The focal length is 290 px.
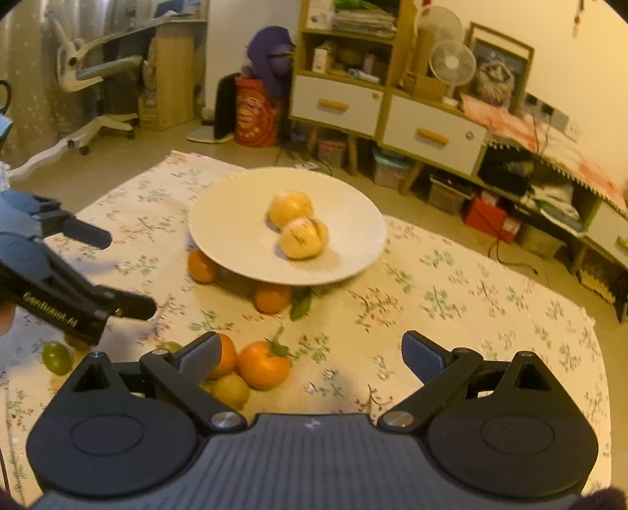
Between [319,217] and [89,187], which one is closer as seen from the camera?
[319,217]

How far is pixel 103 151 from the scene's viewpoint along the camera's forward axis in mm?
1266

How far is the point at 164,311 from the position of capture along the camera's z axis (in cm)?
24.2

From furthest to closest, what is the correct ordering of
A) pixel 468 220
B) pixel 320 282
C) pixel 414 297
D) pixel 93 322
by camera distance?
pixel 468 220
pixel 414 297
pixel 320 282
pixel 93 322

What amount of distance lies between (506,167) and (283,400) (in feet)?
3.377

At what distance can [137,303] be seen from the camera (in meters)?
0.170

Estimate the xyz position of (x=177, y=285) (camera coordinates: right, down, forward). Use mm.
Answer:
(-132, 18, 266)

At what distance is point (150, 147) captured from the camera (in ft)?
4.251

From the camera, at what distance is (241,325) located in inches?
9.64

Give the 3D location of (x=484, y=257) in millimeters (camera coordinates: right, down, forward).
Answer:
(238, -12, 353)

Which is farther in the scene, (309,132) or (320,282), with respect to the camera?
(309,132)

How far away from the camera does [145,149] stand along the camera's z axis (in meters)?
1.277

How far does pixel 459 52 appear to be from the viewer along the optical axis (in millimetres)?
748

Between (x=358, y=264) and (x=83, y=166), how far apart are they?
1.622 metres

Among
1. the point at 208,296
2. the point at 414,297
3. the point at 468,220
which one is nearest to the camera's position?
the point at 208,296

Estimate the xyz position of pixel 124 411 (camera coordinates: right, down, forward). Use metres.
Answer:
(-0.041, 0.032, 0.048)

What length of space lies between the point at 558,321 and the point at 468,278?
155 millimetres

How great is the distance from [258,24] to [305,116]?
68.7cm

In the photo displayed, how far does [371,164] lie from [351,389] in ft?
3.669

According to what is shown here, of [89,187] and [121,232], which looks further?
[89,187]

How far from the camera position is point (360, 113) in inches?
38.08

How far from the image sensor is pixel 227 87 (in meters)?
1.124

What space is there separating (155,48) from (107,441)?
182.1cm
